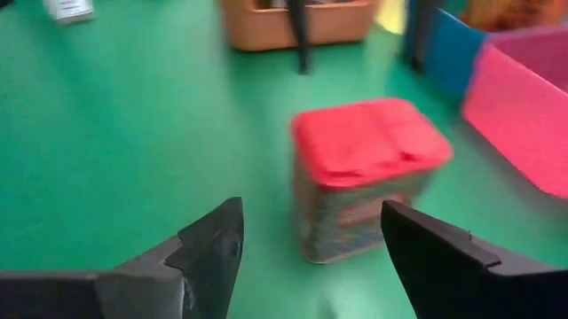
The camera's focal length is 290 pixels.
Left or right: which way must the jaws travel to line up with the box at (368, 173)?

Right

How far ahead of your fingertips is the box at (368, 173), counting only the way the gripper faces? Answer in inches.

Roughly 0.4 inches

